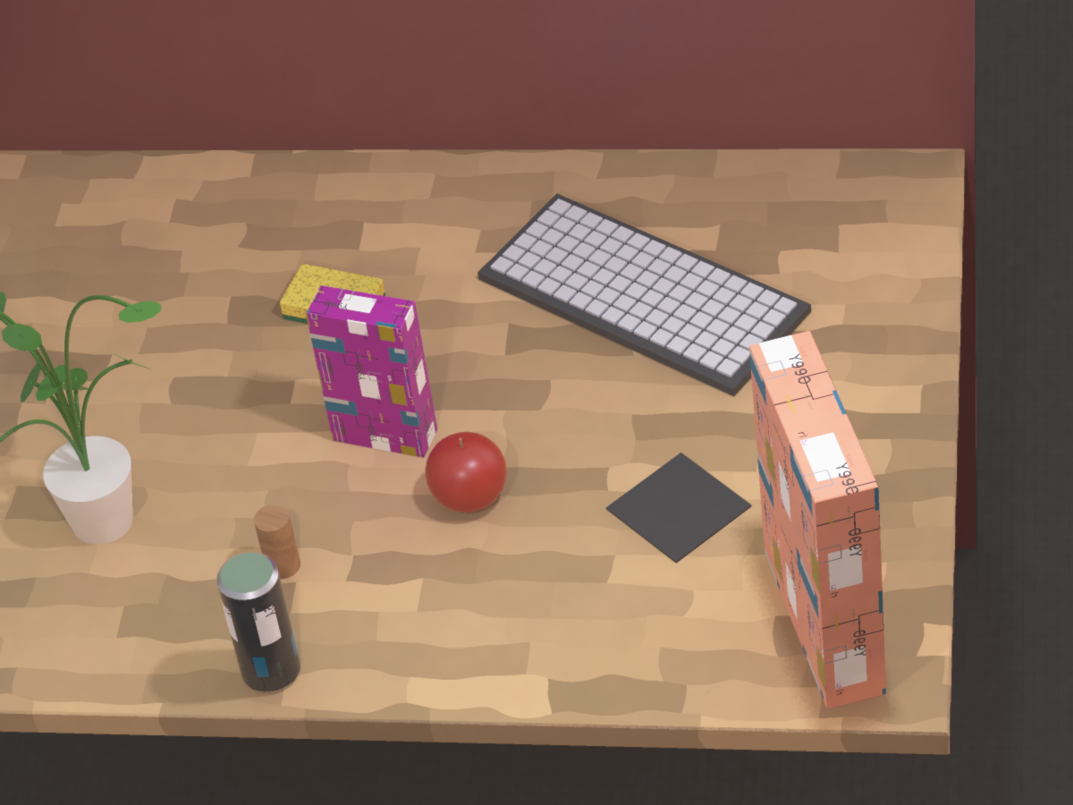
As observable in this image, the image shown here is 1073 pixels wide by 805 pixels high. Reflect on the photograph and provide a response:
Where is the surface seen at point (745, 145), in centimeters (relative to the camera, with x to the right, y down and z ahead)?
(20.9, -25.7, 328.9)

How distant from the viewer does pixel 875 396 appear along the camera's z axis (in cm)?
304.3

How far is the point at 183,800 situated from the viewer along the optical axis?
11.698 feet

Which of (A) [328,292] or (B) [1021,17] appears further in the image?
(B) [1021,17]

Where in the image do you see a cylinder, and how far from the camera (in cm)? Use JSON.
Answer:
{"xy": [277, 538], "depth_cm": 292.3}

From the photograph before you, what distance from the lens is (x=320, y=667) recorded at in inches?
113.64

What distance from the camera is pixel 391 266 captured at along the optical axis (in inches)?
127.09

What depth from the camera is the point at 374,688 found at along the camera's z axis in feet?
9.398

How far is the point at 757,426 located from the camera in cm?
279.2

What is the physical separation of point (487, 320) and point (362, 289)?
12.5 centimetres

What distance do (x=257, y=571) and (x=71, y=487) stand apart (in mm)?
259

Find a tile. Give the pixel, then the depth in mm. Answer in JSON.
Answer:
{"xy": [679, 507], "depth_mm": 2970}

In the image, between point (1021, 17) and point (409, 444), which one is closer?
point (409, 444)

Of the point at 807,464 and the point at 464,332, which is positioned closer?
the point at 807,464

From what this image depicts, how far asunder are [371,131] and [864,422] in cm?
63.2

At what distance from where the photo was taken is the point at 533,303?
3167 millimetres

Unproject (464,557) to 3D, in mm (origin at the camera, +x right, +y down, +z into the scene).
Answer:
(-65, 139, 2958)

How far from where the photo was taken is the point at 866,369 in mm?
3068

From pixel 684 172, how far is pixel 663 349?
0.260 m
